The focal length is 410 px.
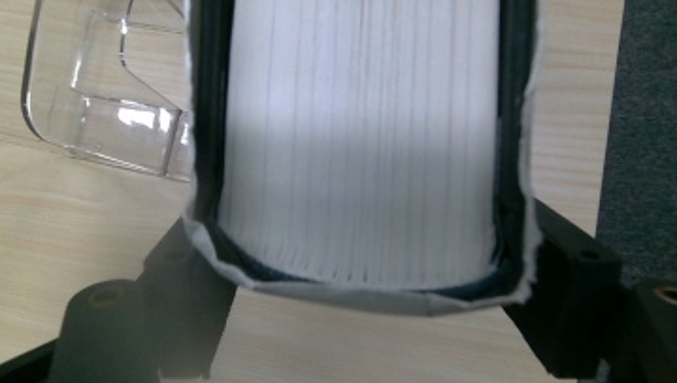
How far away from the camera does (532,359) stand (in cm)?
24.6

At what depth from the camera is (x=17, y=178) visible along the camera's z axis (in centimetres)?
27.9

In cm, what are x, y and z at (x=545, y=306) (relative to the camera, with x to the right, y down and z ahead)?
(3.9, 2.2, 7.8)

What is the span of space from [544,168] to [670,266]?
0.84 meters

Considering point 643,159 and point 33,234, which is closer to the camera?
point 33,234

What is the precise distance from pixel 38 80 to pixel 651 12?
1146 millimetres

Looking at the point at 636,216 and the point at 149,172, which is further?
the point at 636,216

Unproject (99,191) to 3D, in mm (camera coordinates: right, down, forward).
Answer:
(-164, 0, 274)

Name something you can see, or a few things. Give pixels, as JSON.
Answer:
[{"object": "book", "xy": [363, 134]}]

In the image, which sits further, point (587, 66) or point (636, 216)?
point (636, 216)

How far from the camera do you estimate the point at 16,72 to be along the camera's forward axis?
0.29m

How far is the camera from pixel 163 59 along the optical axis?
0.28 meters

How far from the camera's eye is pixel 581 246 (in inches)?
2.93

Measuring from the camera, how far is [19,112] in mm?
283

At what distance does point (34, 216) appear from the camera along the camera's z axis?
0.28m

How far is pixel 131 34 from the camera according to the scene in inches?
11.06

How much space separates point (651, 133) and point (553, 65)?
0.82 meters

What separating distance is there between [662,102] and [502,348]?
36.04 inches
